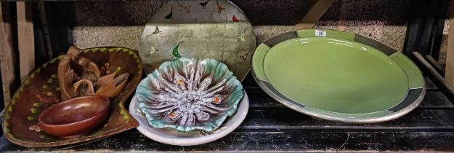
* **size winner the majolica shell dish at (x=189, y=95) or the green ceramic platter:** The green ceramic platter
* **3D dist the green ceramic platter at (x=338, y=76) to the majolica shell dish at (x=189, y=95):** 0.3 meters
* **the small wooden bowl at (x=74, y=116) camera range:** 1.3 meters
